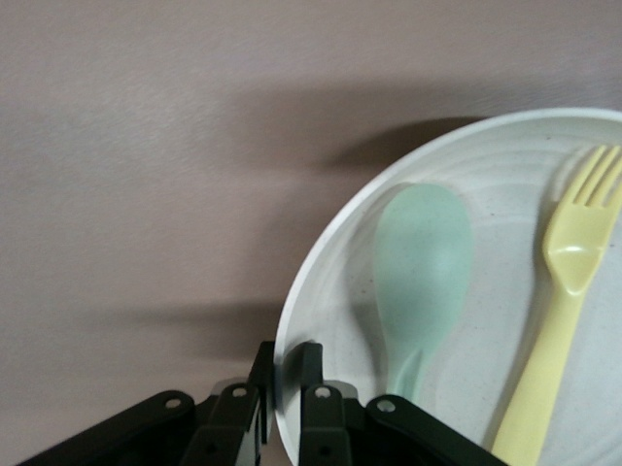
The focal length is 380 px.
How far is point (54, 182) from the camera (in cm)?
14.7
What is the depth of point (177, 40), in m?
0.135
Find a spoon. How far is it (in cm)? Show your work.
Position in the image: (424, 235)
Edge pixels: (376, 293), (465, 293)
Size in the image = 465 - 376 = 89 px
Physical size ≈ 3.7 cm
Distance from the camera = focal length · physical size / size in the image = 380 · 3.7 / 89 = 15.8 cm
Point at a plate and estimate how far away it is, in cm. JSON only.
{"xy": [508, 164], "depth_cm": 14.1}
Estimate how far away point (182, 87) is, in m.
0.139
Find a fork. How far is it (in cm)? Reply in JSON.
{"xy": [581, 222], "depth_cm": 14.7}
